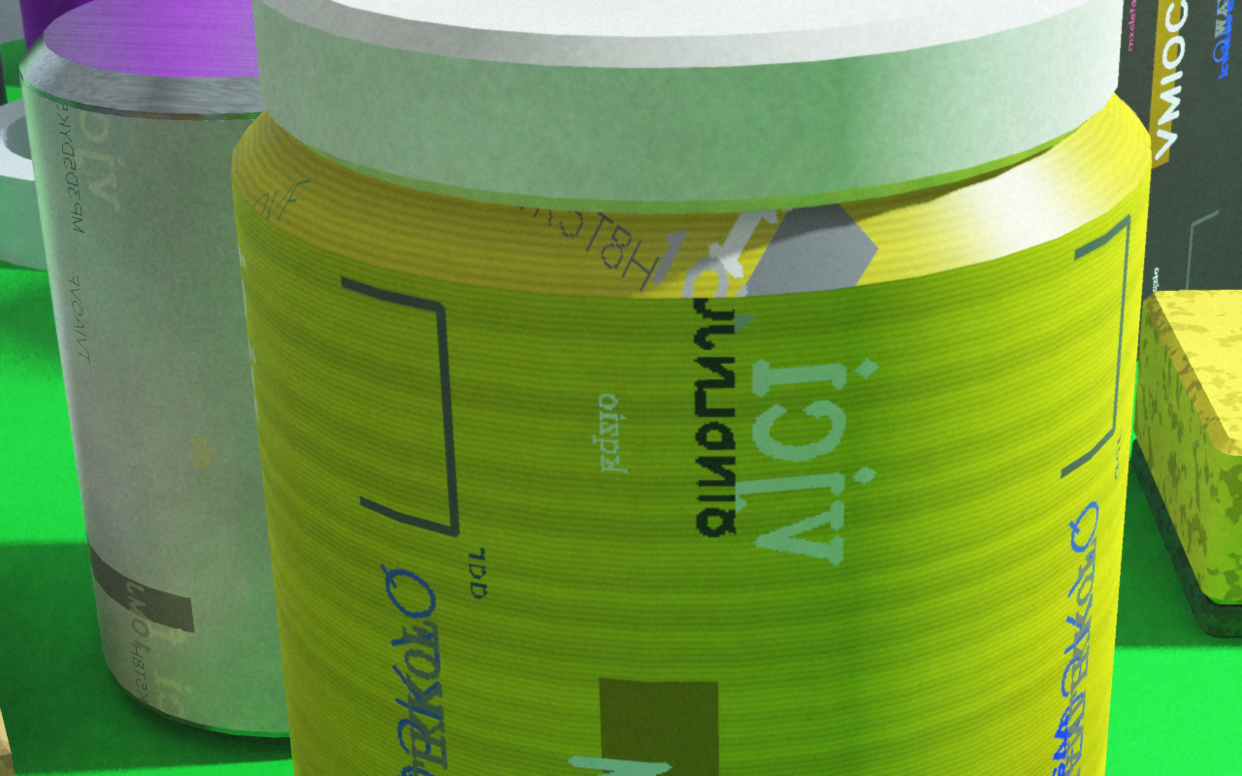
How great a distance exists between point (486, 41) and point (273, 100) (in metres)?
0.031

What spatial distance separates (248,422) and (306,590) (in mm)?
114

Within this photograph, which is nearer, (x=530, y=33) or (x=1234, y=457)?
(x=530, y=33)

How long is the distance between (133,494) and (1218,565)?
178 millimetres

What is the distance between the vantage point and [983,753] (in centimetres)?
19.9

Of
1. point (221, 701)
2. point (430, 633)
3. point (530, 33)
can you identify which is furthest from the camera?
point (221, 701)

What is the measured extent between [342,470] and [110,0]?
17.5 cm

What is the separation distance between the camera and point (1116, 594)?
0.218 m

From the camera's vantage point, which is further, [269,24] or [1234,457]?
[1234,457]

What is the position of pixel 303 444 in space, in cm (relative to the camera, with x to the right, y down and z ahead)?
(-2.9, 0.5, 19.8)

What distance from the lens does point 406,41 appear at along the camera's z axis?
0.576 feet

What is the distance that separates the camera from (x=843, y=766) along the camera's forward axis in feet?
0.631

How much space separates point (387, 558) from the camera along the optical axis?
0.193 m

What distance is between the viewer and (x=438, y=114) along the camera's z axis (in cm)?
17.6

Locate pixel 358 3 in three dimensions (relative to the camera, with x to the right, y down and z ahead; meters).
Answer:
(-0.022, -0.033, 0.182)

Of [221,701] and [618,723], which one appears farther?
[221,701]

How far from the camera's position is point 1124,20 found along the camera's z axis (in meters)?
0.432

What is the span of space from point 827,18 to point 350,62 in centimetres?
4.0

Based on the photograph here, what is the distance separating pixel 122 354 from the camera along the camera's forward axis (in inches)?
12.55

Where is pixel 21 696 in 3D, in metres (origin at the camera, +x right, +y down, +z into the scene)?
(-0.100, 0.052, 0.360)

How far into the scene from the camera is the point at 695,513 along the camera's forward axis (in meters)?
0.180

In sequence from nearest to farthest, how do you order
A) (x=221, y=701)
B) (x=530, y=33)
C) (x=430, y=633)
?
(x=530, y=33) → (x=430, y=633) → (x=221, y=701)
